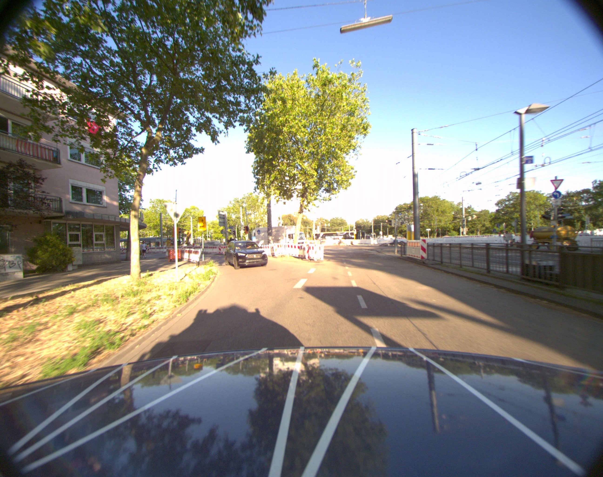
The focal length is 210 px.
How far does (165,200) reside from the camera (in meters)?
75.4

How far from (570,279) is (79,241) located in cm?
2270

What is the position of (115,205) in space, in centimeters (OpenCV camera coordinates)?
(-1465, -274, 1652)

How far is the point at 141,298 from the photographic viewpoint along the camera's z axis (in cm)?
593

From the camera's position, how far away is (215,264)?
16.0 meters

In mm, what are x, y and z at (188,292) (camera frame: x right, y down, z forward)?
(-3293, 1474, 6105)

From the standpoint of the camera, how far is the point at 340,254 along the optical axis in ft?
64.5

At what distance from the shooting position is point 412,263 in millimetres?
11289

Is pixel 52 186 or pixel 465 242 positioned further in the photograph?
pixel 465 242

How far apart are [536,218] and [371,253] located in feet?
215

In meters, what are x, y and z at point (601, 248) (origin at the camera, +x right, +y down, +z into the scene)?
(21.45, 0.54, 15.21)

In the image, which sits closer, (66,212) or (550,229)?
(66,212)

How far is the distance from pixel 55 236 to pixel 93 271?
256cm

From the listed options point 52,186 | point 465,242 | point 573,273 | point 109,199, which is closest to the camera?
point 573,273

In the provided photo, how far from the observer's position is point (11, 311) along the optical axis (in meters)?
5.05

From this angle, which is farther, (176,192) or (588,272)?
(176,192)

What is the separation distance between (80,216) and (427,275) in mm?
18167

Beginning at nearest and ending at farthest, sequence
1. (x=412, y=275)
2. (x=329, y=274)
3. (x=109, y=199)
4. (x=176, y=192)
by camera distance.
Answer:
(x=412, y=275) → (x=329, y=274) → (x=109, y=199) → (x=176, y=192)

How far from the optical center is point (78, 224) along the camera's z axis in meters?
14.2

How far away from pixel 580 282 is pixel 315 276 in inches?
276

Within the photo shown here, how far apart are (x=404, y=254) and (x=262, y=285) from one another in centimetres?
1075

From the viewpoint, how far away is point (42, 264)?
10706 mm

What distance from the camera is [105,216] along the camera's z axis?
15.8m
